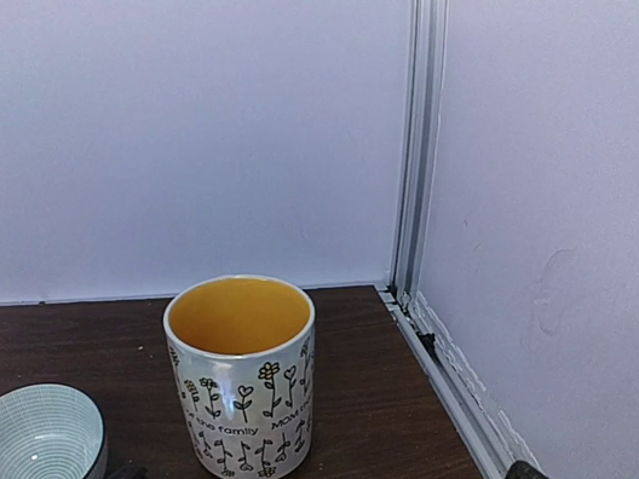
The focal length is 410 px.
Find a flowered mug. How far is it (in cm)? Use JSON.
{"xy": [241, 330], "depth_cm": 27.5}
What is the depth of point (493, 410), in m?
0.358
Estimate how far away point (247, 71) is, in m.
0.409
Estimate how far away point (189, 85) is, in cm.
40.3
